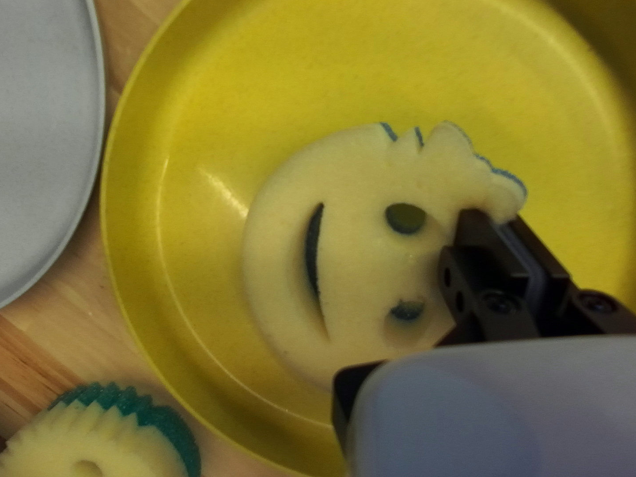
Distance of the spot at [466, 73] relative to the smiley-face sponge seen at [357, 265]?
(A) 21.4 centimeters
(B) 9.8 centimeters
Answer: (B) 9.8 centimeters
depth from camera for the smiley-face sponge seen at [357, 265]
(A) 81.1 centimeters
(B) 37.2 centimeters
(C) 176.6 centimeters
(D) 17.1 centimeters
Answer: (D) 17.1 centimeters
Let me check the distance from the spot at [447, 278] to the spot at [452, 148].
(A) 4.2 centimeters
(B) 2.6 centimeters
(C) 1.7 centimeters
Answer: (A) 4.2 centimeters
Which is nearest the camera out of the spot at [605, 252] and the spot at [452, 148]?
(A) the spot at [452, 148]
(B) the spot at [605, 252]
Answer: (A) the spot at [452, 148]
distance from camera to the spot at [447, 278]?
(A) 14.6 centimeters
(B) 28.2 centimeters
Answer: (A) 14.6 centimeters
